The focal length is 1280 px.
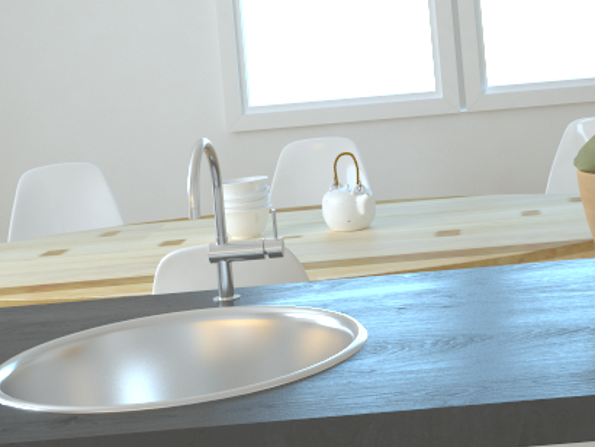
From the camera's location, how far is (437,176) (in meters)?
5.13

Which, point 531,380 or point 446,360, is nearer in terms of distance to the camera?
point 531,380

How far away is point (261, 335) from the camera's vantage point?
1628 millimetres

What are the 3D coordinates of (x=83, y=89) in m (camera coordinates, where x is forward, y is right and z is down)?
(5.26, -0.85, -0.54)

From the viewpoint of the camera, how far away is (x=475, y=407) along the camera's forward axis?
3.80 feet

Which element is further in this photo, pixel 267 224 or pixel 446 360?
pixel 267 224

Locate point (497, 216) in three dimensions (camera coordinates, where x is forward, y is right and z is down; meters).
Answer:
(3.52, 0.54, -0.01)

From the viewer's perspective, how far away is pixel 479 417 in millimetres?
1161

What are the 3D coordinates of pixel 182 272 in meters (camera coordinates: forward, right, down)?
(2.51, -0.21, 0.09)

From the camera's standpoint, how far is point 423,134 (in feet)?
16.8

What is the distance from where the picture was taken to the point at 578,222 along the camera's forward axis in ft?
10.8

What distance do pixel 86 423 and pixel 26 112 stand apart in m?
4.20

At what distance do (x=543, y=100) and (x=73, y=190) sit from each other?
1.81 metres

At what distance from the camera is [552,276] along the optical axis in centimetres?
164

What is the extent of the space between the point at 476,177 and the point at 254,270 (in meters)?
2.74

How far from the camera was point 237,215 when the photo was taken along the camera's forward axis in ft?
11.7

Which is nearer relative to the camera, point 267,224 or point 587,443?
point 587,443

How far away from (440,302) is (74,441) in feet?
1.69

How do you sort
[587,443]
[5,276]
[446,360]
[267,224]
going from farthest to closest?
[267,224] → [5,276] → [446,360] → [587,443]

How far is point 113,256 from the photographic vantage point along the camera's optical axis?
3563 millimetres

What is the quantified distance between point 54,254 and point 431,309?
231 cm

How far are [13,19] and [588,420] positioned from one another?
4444mm

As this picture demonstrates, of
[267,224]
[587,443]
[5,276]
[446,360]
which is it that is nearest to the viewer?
[587,443]
